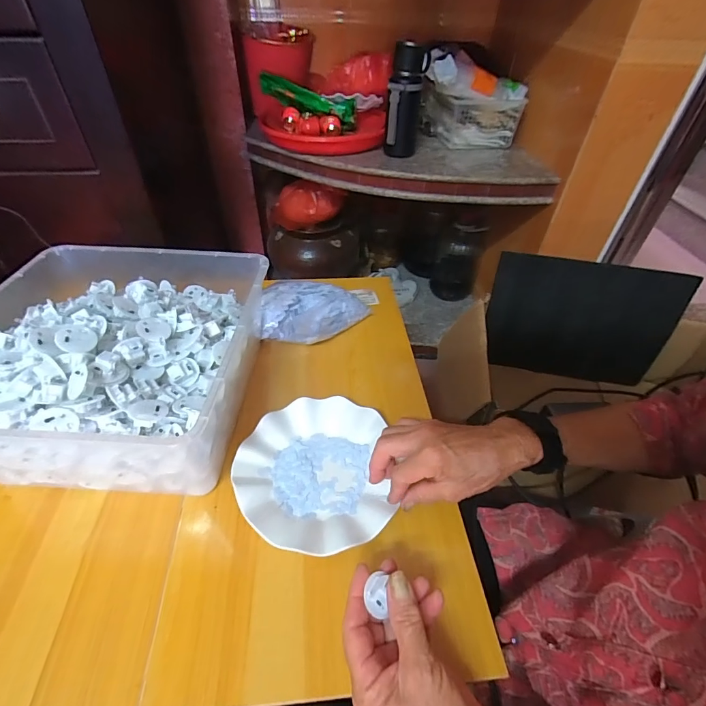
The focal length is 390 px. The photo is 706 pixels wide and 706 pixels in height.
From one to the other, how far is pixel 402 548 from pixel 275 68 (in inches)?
49.36

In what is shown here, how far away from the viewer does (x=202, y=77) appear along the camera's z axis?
98.1cm

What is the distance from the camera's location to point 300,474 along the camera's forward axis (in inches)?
17.17

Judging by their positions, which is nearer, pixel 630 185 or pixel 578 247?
pixel 630 185

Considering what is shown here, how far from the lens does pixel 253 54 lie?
1062 mm

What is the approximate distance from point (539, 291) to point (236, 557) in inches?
25.72

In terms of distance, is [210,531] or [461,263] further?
[461,263]

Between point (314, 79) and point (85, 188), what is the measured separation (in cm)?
81.2

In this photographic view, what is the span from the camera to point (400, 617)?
0.934 feet

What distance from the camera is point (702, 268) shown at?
175.7 cm

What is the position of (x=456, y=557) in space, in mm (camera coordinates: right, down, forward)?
(104, 204, 386)

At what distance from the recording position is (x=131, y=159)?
2.202ft

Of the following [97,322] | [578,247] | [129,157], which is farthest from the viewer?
[578,247]

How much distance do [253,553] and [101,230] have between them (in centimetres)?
68.2

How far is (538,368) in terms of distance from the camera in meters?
0.833

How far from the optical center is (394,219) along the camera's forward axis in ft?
4.457

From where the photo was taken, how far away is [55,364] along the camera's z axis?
0.352 meters

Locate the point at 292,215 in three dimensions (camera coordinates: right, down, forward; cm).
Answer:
(-18.0, -41.0, 115.7)

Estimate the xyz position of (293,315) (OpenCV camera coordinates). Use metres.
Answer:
(-0.090, -0.057, 0.587)

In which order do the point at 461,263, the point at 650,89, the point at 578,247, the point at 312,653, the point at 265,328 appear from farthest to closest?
1. the point at 461,263
2. the point at 578,247
3. the point at 650,89
4. the point at 265,328
5. the point at 312,653

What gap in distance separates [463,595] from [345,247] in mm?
1106

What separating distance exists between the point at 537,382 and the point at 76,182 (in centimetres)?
96.7

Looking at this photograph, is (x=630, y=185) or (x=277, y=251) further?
(x=277, y=251)
